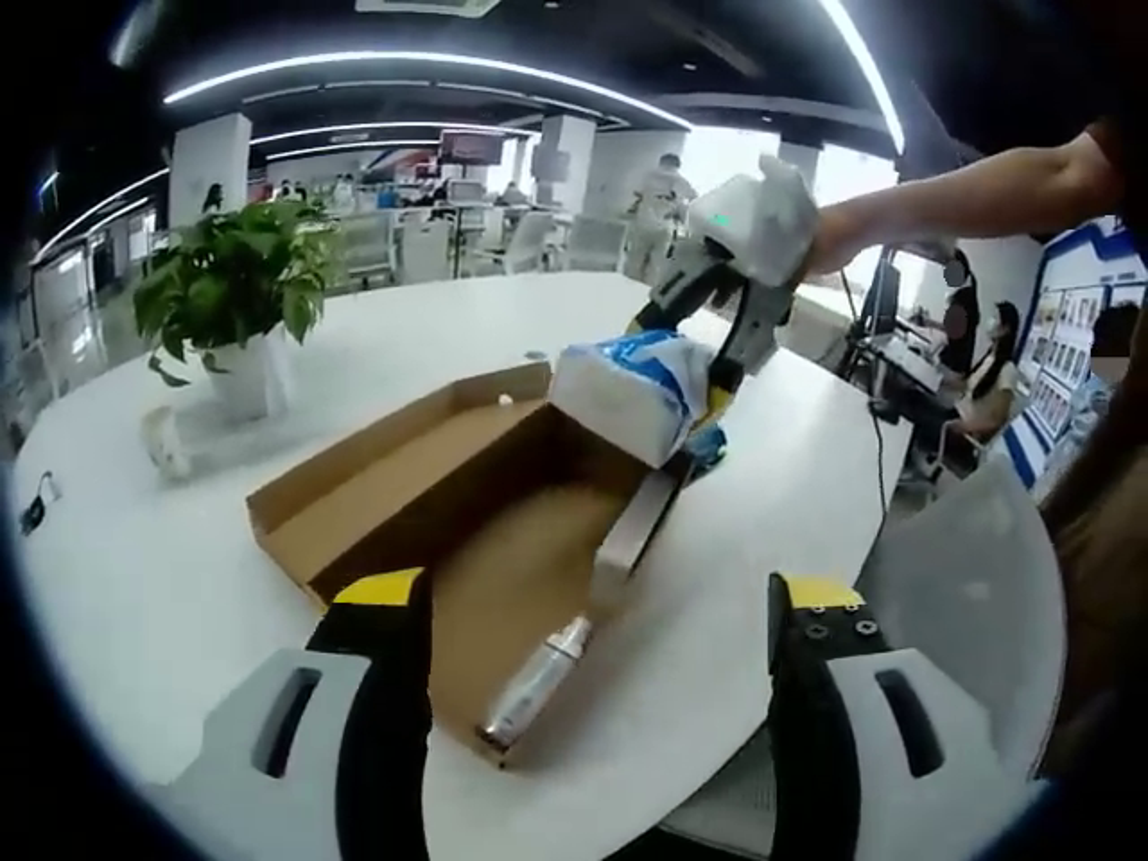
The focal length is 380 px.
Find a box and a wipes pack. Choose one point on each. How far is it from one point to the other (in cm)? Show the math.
Box: at (488, 494), depth: about 32.6 cm
Wipes pack: at (635, 390), depth: about 22.6 cm
Difference in the image plane: about 14.5 cm
Depth difference = 32.6 - 22.6 = 10.0 cm
Straight-line distance = sqrt(difference in the image plane^2 + depth difference^2) = sqrt(14.5^2 + 10.0^2) = 17.6 cm
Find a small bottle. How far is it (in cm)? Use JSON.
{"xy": [528, 691], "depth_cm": 19.4}
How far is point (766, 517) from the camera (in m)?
0.400
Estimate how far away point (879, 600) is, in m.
0.291
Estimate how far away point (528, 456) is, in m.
0.366
